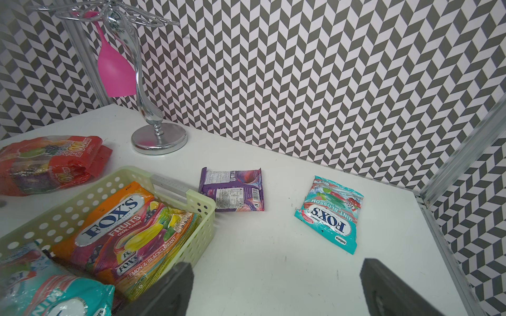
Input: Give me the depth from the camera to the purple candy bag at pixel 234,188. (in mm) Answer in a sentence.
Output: The purple candy bag at pixel 234,188 is at a depth of 425 mm.
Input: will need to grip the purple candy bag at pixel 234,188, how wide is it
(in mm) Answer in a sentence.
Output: The breadth of the purple candy bag at pixel 234,188 is about 154 mm.
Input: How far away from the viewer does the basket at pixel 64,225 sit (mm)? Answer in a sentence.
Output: The basket at pixel 64,225 has a depth from the camera of 287 mm.
